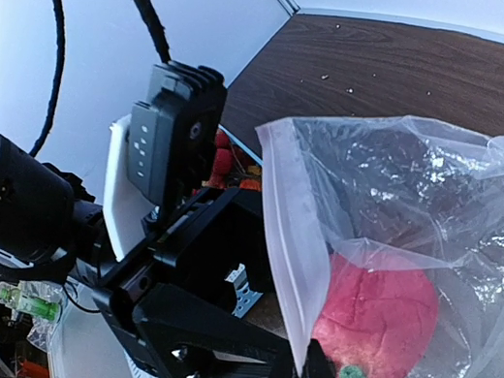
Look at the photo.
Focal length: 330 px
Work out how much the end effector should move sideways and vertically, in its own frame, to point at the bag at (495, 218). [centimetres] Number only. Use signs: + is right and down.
19.2, 6.4
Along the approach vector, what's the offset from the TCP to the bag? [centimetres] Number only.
18.3
